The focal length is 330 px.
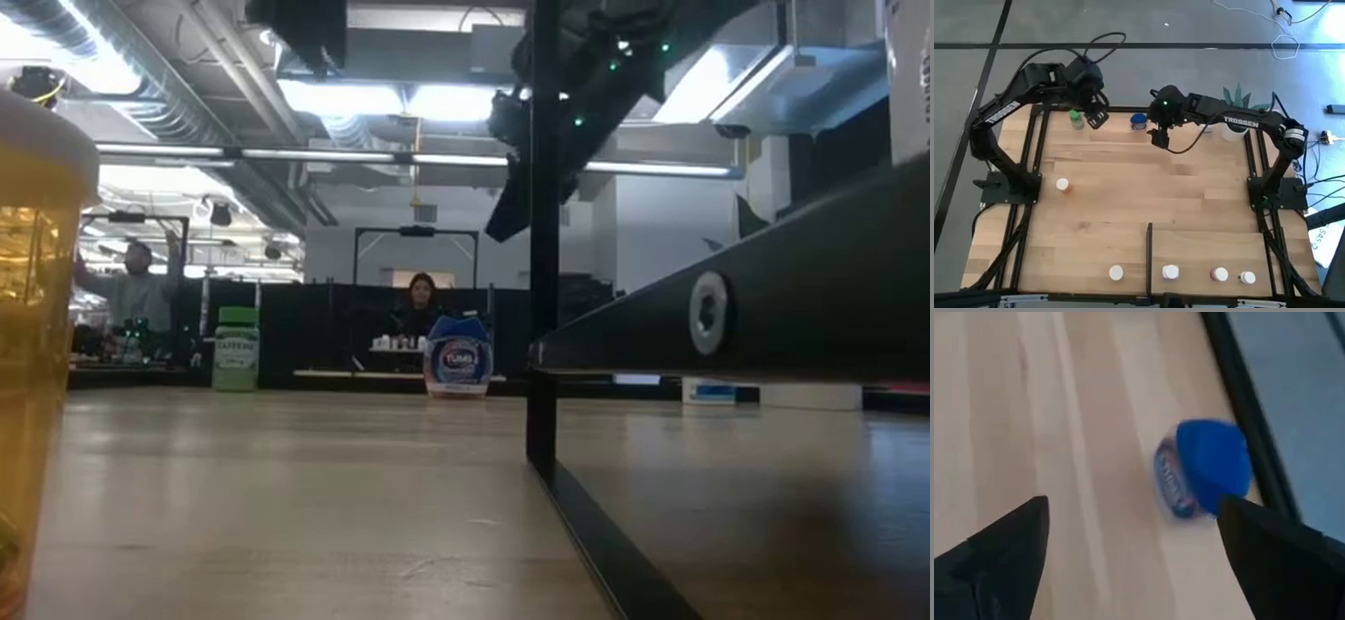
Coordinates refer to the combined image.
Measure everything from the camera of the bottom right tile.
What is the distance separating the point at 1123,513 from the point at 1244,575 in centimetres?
19.0

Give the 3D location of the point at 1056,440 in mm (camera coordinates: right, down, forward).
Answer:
(-74, -23, 285)

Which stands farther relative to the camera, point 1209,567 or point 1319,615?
point 1209,567

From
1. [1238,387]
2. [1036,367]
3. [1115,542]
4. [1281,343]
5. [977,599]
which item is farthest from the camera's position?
[1281,343]

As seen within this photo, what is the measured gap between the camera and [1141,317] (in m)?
0.348

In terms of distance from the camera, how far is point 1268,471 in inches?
12.53

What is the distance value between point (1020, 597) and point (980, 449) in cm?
22.0

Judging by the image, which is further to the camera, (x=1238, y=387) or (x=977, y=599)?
(x=1238, y=387)

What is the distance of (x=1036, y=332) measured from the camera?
0.312 meters

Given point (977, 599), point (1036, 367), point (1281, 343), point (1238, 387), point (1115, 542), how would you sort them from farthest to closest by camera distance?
point (1281, 343) → point (1238, 387) → point (1036, 367) → point (1115, 542) → point (977, 599)

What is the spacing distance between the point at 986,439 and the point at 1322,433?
137.4 cm

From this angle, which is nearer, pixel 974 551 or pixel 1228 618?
pixel 974 551

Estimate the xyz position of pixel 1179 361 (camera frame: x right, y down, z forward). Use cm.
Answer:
(4.0, -10.8, 34.3)

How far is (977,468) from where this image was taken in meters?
0.262

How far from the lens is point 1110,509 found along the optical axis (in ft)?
0.918

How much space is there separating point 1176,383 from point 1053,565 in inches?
8.12

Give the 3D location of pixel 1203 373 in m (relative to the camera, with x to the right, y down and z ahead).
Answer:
(0.065, -0.095, 0.345)

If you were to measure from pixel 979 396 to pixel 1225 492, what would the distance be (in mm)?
219

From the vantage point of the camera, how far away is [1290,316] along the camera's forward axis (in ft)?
4.941

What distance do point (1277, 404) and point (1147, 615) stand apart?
4.108 feet

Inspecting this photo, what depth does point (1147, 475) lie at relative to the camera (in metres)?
0.297

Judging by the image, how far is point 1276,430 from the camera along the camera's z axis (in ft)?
4.278

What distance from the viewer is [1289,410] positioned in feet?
4.424
